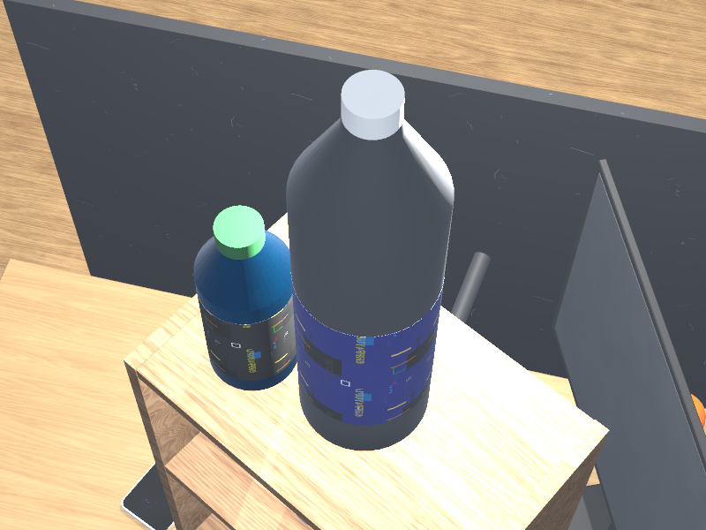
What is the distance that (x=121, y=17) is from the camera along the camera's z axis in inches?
60.40

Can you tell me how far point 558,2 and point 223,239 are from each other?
2378 mm

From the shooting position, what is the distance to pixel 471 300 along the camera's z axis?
161.0cm

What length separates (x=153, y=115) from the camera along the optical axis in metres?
1.673

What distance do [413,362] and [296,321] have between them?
7.3 centimetres

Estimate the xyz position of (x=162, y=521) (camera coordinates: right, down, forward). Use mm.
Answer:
(-225, 304, 1505)

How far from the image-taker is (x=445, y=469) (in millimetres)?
831

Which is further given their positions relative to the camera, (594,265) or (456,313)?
(456,313)

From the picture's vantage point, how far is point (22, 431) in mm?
1575

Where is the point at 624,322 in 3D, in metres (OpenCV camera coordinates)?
(0.260, 0.055, 1.217)

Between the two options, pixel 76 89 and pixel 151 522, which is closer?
pixel 151 522

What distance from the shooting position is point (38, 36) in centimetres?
159.3

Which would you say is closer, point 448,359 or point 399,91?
point 399,91

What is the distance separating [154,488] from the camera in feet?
5.011

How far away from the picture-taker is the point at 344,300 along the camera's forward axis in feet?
2.220

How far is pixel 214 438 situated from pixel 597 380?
60.4 cm

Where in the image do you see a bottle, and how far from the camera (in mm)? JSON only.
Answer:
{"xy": [367, 268], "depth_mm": 645}

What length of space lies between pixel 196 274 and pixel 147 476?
80.9cm
